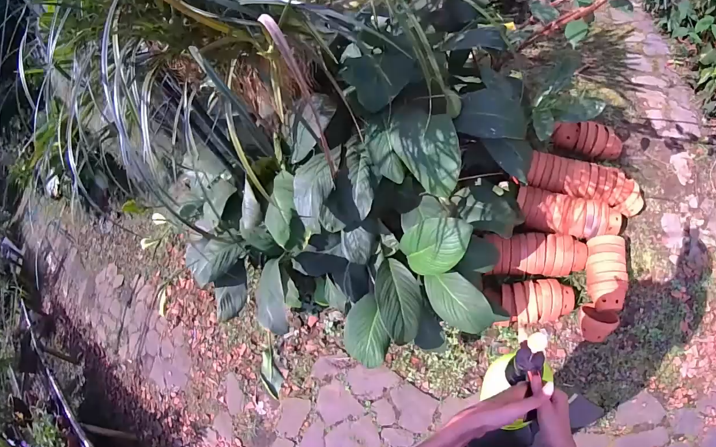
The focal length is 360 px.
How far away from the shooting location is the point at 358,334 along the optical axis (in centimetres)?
108.7

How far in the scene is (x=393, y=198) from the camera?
1.184 m

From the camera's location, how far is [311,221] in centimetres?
103.5

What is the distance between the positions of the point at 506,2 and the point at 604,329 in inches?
102.05

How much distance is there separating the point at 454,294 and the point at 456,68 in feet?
2.967

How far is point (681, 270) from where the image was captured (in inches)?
40.85

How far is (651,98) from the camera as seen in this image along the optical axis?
138.2cm

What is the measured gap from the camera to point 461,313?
3.490 ft

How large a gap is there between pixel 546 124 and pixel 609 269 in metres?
0.595

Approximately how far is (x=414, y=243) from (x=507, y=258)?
45.2 cm

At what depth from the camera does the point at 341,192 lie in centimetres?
112.4

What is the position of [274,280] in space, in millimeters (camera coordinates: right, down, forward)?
(-243, 160, 990)

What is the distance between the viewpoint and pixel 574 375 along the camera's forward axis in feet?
3.637

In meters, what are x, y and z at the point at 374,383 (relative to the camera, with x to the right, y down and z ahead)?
(0.042, 0.685, 1.417)

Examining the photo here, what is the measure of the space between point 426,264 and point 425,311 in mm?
204

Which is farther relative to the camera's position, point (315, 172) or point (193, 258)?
point (193, 258)

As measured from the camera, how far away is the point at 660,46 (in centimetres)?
147.6

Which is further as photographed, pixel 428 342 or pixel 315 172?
pixel 428 342

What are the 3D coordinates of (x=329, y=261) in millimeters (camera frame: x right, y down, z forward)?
(-100, 131, 1237)

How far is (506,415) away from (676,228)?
1440mm

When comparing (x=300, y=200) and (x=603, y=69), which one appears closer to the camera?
(x=300, y=200)
